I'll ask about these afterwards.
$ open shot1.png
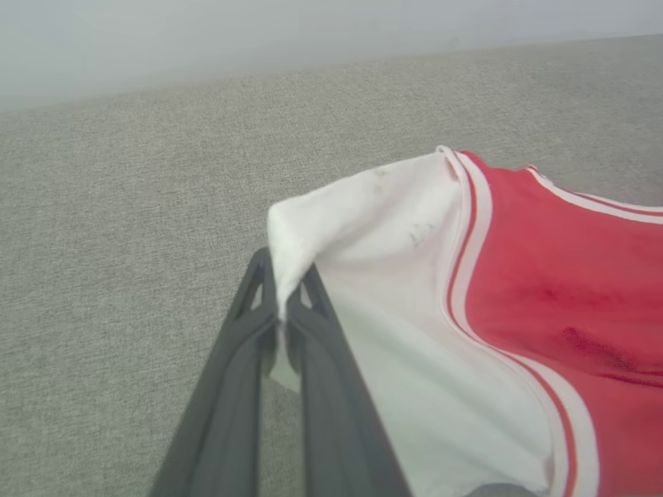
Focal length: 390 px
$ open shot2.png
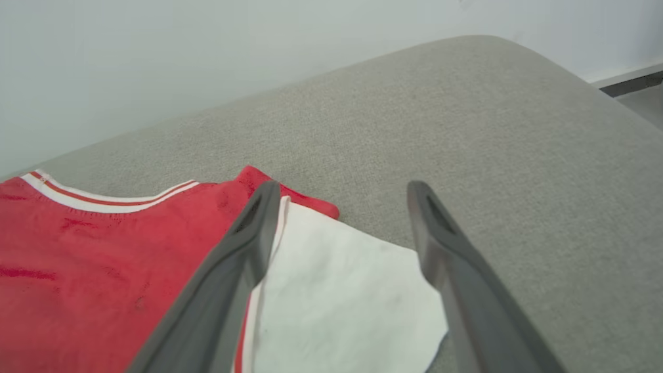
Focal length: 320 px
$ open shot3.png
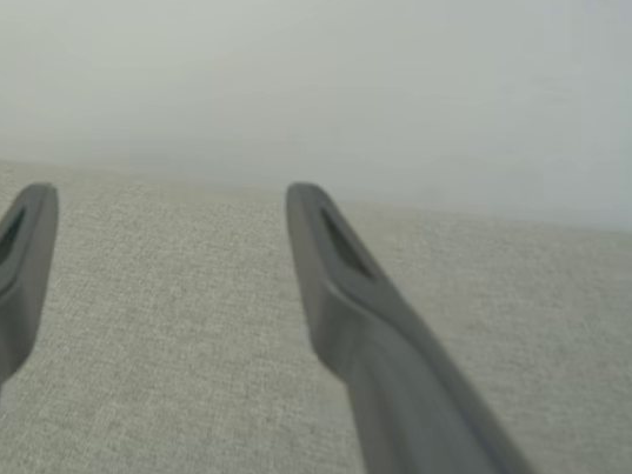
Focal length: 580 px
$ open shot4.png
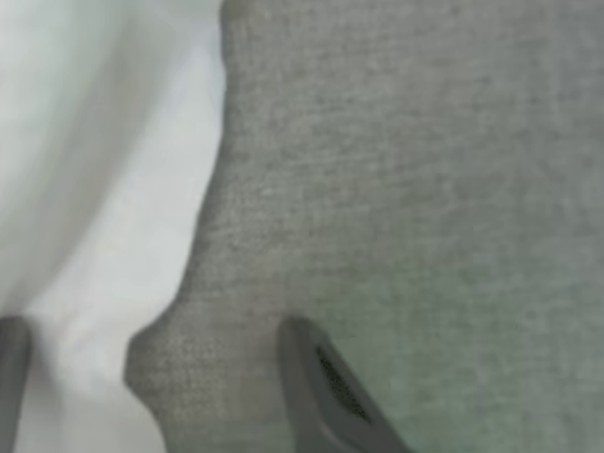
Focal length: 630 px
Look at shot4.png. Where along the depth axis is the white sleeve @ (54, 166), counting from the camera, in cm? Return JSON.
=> {"answer_cm": 9.7}
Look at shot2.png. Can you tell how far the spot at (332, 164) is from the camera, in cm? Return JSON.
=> {"answer_cm": 27.9}
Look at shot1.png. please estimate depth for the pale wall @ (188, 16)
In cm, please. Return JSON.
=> {"answer_cm": 41.5}
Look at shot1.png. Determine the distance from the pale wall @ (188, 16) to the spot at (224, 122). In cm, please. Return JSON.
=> {"answer_cm": 24.3}
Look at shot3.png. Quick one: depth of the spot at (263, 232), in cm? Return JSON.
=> {"answer_cm": 35.3}
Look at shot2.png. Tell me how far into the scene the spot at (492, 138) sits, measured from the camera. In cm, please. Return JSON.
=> {"answer_cm": 26.5}
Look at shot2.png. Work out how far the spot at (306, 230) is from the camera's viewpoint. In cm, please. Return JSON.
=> {"answer_cm": 22.2}
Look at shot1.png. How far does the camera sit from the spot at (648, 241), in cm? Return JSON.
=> {"answer_cm": 22.5}
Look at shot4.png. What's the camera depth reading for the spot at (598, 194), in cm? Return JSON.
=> {"answer_cm": 11.6}
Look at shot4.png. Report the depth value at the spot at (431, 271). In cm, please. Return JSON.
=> {"answer_cm": 11.1}
